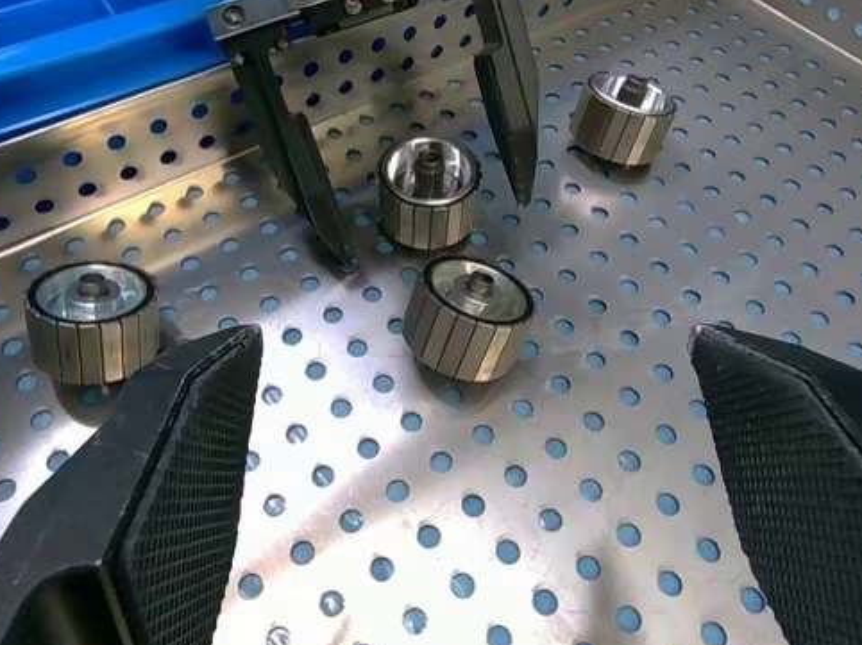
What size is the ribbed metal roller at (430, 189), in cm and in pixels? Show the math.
Physical span ≈ 3.9 cm
Edges: (430, 138), (430, 249)
Apparent span = 249 - 138 = 111 px
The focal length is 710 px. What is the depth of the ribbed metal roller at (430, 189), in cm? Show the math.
Distance = focal length * physical span / apparent span = 710 * 3.9 / 111 = 24.9 cm
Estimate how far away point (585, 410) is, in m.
0.212
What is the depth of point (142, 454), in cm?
6.7
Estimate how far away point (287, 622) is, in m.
0.174
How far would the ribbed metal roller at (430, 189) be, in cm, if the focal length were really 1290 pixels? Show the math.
Distance = focal length * physical span / apparent span = 1290 * 3.9 / 111 = 45.3 cm
